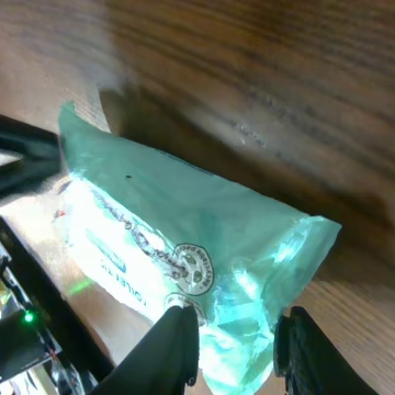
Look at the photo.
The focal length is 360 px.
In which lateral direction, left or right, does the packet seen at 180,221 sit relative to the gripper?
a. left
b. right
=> a. left
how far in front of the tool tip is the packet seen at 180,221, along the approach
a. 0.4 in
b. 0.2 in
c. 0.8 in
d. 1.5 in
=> c. 0.8 in
